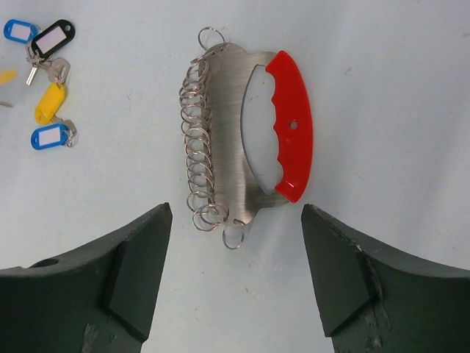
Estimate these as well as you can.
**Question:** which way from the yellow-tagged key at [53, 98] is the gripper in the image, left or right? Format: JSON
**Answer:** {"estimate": "right"}

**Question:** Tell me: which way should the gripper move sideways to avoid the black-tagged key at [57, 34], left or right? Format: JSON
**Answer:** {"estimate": "right"}

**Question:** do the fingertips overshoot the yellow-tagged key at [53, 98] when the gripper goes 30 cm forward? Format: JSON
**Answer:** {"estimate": true}

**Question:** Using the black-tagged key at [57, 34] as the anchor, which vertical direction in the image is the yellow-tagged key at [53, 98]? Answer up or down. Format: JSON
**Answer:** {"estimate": "down"}

